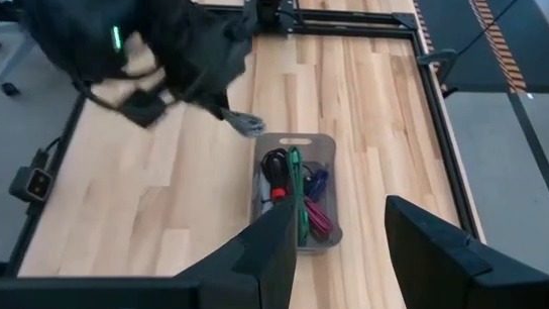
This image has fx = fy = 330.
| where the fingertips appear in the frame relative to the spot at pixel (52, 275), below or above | above |
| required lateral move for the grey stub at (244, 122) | left |
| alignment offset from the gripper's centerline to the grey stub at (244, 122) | 10 centimetres to the left, then 5 centimetres down |
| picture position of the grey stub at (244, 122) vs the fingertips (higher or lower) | higher |
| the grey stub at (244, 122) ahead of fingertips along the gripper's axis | 30 centimetres |
